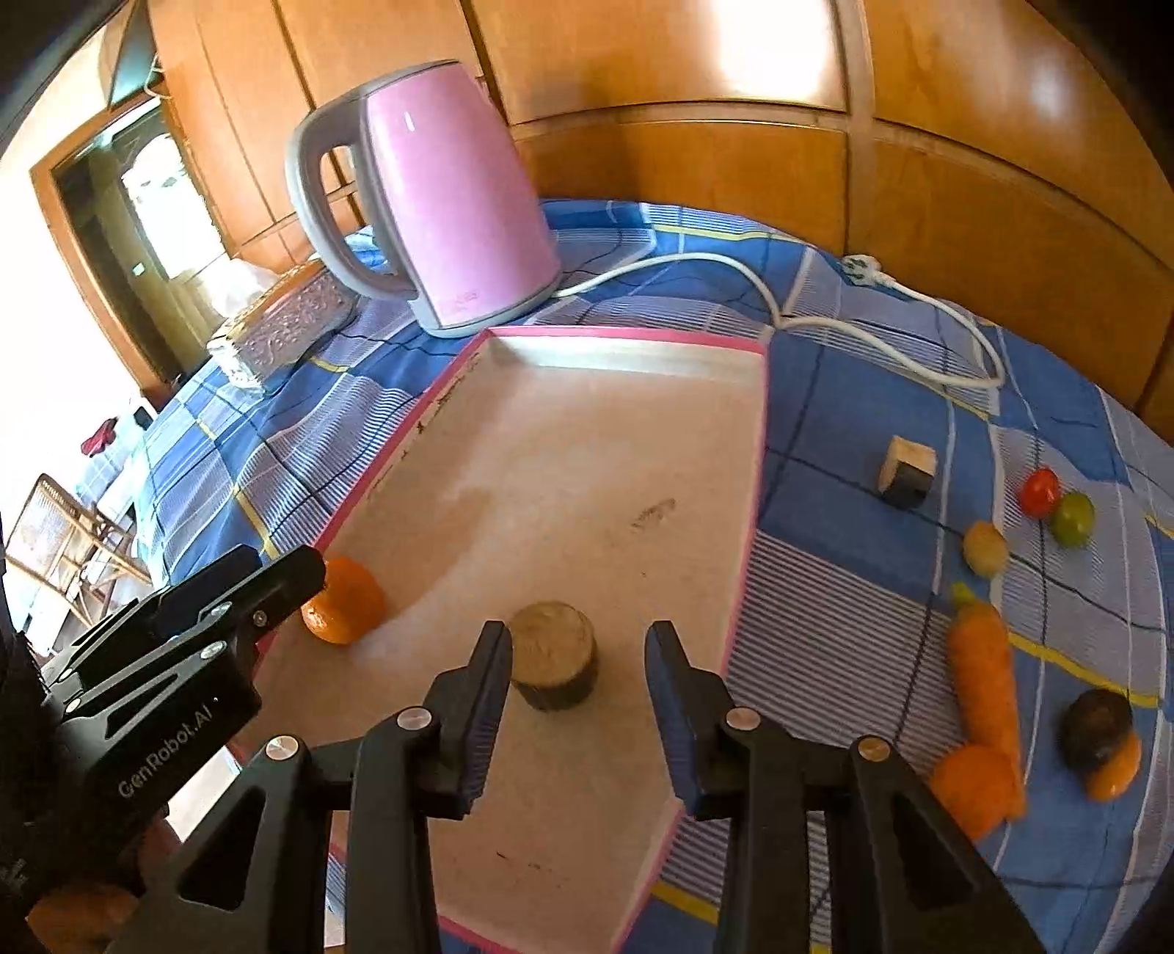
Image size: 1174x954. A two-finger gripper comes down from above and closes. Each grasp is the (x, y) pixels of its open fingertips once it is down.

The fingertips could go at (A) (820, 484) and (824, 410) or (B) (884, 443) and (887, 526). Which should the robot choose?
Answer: B

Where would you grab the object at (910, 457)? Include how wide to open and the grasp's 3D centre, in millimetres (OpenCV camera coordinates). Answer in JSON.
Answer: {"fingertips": [[861, 467], [938, 503]], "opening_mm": 48, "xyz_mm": [165, -14, 187]}

